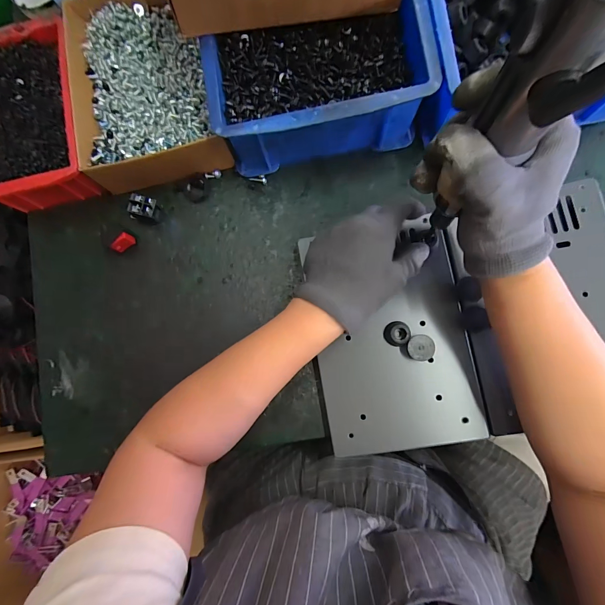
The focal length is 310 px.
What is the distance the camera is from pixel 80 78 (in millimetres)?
353

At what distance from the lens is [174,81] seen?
37.5 centimetres

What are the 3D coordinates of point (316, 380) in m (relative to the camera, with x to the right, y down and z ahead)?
(0.014, 0.085, 0.333)

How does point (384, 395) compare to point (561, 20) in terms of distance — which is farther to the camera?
point (384, 395)

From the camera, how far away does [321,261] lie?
11.03 inches

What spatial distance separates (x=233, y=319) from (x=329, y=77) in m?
0.262

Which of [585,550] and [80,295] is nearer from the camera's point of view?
[585,550]

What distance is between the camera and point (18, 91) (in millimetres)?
363

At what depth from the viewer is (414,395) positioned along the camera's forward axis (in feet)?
1.022

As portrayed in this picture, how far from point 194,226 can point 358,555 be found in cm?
35.4

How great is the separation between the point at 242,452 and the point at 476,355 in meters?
0.343

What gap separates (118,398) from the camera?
13.27 inches

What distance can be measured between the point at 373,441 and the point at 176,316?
0.252 meters

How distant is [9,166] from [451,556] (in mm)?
548

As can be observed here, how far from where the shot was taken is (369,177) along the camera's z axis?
0.363 m

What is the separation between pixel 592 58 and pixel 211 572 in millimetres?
337

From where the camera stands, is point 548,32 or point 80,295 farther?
point 80,295

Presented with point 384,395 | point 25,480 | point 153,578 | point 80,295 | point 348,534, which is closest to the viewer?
point 153,578

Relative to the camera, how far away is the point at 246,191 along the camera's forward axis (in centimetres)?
36.9

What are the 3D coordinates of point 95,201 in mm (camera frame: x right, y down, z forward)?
(-257, -124, 381)

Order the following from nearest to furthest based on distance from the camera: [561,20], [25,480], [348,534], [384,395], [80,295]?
[561,20], [348,534], [384,395], [80,295], [25,480]

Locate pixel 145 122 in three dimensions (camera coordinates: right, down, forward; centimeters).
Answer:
(-18.4, -20.8, 36.6)

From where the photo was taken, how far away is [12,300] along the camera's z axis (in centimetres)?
48.8
